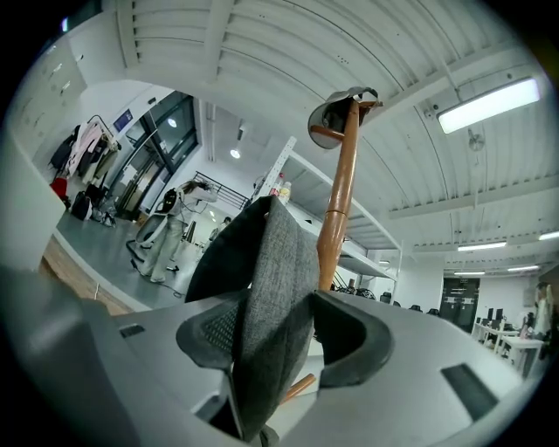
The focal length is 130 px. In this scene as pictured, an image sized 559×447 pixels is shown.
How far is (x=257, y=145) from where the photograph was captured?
4231 millimetres

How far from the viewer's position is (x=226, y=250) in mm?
126

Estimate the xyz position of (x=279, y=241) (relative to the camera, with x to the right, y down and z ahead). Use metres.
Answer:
(-0.002, 0.013, 0.104)

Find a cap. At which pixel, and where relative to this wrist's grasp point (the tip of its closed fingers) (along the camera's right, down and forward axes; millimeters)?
(339, 118), offset (160, -341, 173)

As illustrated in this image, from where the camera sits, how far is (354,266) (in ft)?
4.535

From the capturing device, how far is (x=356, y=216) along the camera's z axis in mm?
1229

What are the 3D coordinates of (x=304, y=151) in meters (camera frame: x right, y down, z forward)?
(0.325, -1.094, 1.788)

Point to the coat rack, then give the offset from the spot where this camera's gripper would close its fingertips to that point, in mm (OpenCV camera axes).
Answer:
(337, 209), offset (80, -74, 59)

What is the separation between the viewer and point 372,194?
2144 mm

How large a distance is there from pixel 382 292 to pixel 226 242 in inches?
242.77

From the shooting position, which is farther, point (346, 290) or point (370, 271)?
point (370, 271)

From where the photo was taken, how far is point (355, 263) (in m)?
1.172

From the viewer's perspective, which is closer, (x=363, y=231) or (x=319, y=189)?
(x=319, y=189)

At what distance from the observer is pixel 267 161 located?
4.804 meters

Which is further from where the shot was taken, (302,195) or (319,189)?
(302,195)

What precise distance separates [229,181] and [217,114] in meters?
2.883

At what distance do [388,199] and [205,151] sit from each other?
7.502 metres

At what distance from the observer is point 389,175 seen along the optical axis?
1.617m

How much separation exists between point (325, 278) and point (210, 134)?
6466mm

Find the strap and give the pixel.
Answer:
(275,288)
